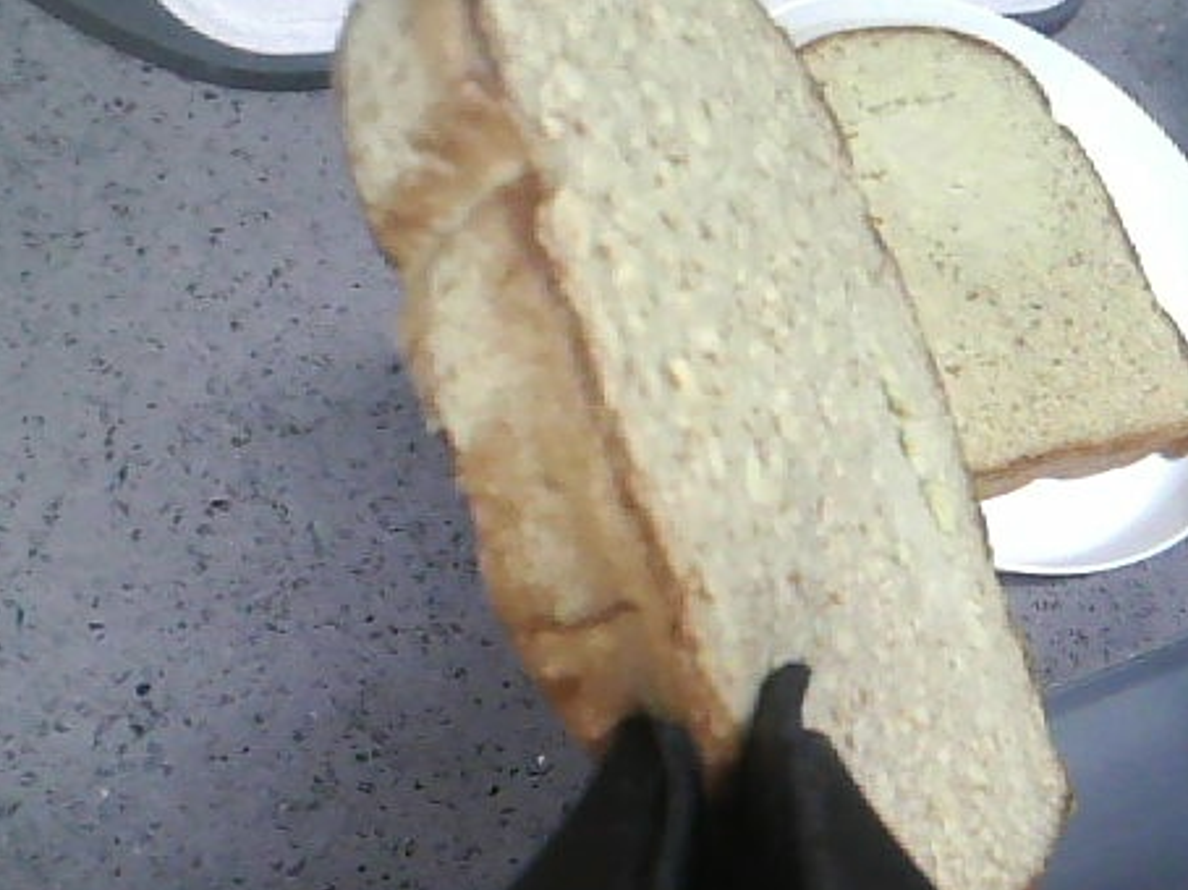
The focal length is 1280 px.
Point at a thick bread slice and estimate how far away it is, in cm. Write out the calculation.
Pixel: (1074, 375)
Opposite edges: (934, 30), (1107, 466)
Size in the image = sqrt((1107 - 934)**2 + (466 - 30)**2) = 469 px
Real size ~ 13.6 cm
Depth = focal length * real size / size in the image = 1280 * 13.6 / 469 = 37.1 cm
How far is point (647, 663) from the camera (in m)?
0.117
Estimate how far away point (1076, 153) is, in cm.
37.5
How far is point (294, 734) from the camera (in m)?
0.260
